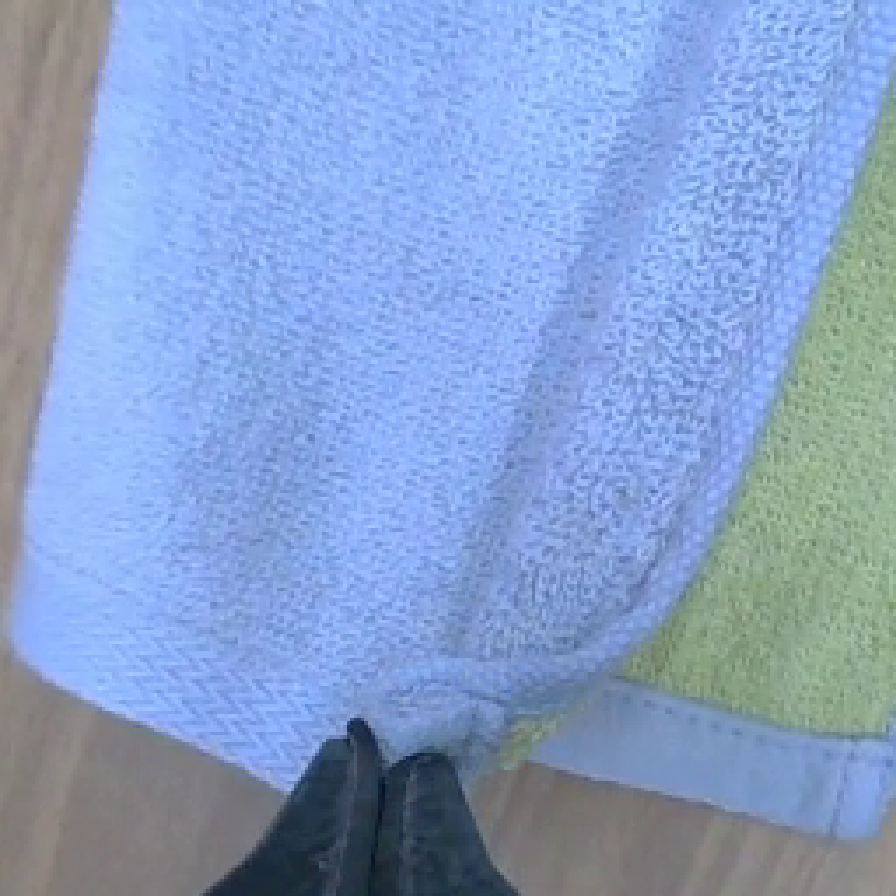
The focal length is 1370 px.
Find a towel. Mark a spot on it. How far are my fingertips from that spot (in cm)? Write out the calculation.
Where the fingertips would meet: at (390, 771), depth: about 14.9 cm
Towel: at (498, 68), depth: about 13.8 cm
Forward = object depth - fingertip depth = 13.8 - 14.9 = -1.1 cm
Right of the fingertips: about 1.1 cm
Down from the fingertips: about -7.2 cm
Total distance = sqrt(forward^2 + right^2 + down^2) = sqrt((-1.1)^2 + 1.1^2 + (-7.2)^2) = 7.4 cm
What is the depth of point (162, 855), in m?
0.218
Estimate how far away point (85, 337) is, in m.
0.150
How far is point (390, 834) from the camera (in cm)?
11.4
